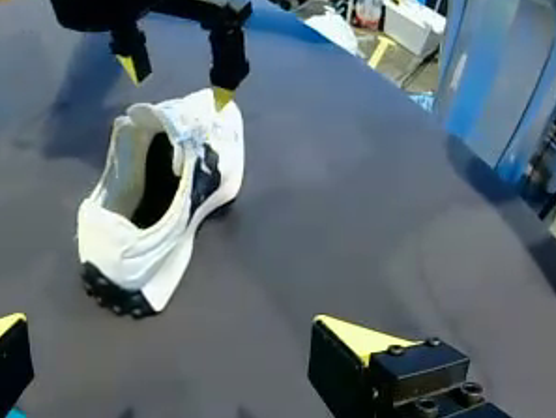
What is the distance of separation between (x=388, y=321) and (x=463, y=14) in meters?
0.748

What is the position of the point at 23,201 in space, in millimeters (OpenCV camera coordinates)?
(-296, -4, 396)

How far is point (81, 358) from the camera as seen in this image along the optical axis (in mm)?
302

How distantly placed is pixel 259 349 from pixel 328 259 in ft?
0.391

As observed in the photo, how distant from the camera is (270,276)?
0.386 meters

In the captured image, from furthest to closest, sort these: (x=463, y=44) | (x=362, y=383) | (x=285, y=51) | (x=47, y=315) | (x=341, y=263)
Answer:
(x=463, y=44)
(x=285, y=51)
(x=341, y=263)
(x=47, y=315)
(x=362, y=383)

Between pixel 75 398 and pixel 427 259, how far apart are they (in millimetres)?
376

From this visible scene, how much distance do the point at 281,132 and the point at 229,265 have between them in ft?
0.701

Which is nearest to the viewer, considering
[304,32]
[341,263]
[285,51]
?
[341,263]

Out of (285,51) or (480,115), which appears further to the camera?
(480,115)

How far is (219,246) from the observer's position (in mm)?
400

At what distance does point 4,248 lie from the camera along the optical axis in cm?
35.4

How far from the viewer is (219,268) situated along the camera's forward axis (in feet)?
1.260

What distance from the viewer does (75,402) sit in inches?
10.89

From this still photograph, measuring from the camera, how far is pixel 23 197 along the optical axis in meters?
0.401

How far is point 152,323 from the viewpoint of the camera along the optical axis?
1.106 feet

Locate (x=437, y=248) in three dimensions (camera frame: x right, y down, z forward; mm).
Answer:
(186, 47, 432)

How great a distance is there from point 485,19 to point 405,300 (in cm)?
63.8

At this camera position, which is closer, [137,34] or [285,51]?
[137,34]

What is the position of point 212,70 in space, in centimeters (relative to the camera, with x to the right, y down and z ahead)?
(-4.6, -10.2, 27.6)

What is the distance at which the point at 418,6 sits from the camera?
228.3cm

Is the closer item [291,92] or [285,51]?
[291,92]

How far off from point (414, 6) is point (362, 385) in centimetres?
272.6
